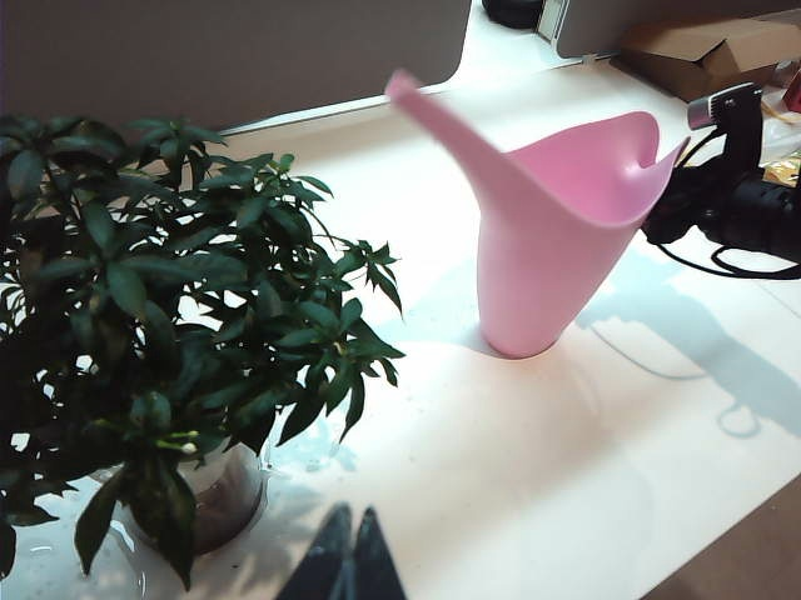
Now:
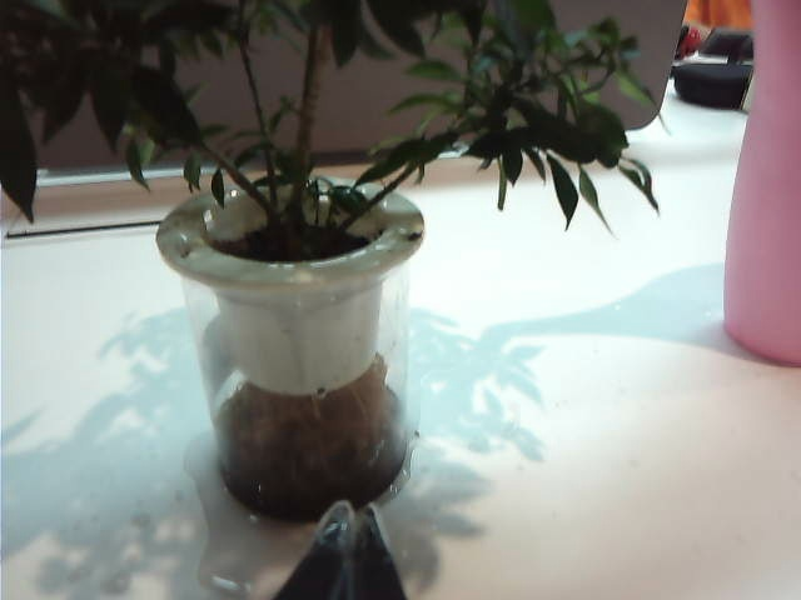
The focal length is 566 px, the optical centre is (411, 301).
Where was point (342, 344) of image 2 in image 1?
[210, 471]
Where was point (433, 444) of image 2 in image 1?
[282, 472]
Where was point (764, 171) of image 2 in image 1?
[491, 260]
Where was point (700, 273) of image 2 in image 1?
[474, 268]
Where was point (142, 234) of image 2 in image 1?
out of view
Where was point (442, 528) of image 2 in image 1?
[292, 535]
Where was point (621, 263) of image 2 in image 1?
[419, 263]
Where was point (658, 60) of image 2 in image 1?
[457, 24]
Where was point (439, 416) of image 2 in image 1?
[285, 446]
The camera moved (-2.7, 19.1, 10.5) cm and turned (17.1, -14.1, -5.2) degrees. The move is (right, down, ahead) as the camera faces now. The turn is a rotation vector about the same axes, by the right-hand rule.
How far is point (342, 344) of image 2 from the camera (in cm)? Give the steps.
In image 1: (210, 471)
Lens distortion: small
With the camera's turn undone = (210, 471) rotated by (-17.1, 14.1, 5.2) degrees = (317, 647)
Disparity in y = 647 − 344 = 303 px
Pixels from centre = 647 − 301 = 346 px
Depth = (focal length × move down − pixels from centre × move ahead) / disparity = (566 × 19.1 − 346 × 10.5) / 303 = (10810.6 − 3633) / 303 = 7177.6 / 303 = 23.7 cm
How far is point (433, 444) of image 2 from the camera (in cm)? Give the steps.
In image 1: (282, 472)
Lens distortion: small
With the camera's turn undone = (282, 472) rotated by (-17.1, 14.1, 5.2) degrees = (391, 664)
Disparity in y = 664 − 444 = 220 px
Pixels from centre = 664 − 301 = 363 px
Depth = (focal length × move down − pixels from centre × move ahead) / disparity = (566 × 19.1 − 363 × 10.5) / 220 = (10810.6 − 3811.5) / 220 = 6999.1 / 220 = 31.8 cm
